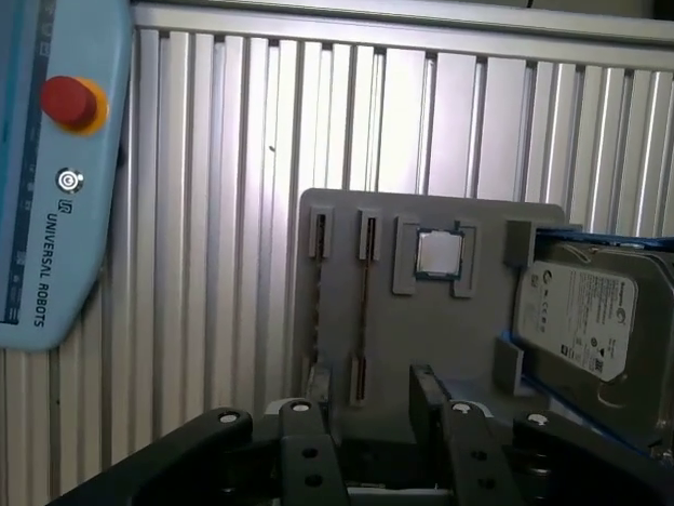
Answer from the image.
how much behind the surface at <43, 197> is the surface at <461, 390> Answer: Close to 0.047m.
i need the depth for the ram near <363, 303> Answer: Estimated at 0.324m.
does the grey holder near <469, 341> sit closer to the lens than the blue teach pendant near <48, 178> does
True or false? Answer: false
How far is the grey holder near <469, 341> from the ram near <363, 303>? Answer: Looks like 0.091m.
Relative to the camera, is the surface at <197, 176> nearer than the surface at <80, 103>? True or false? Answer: false
